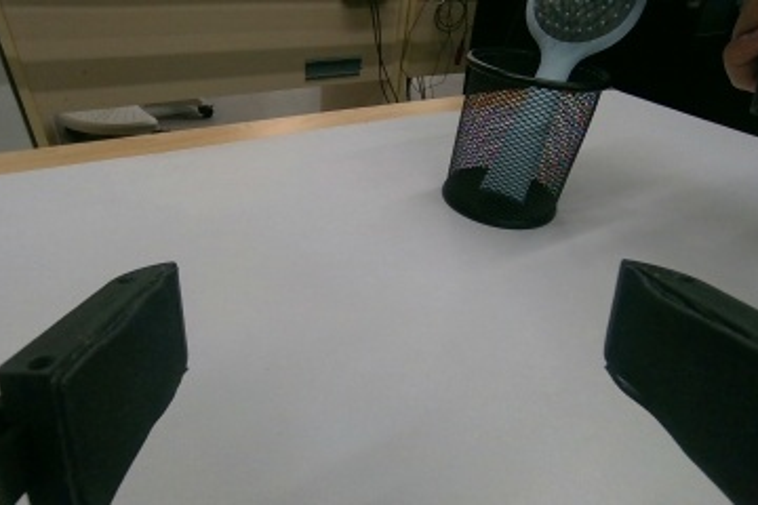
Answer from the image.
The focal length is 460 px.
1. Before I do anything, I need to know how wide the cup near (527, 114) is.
about 7.5 cm
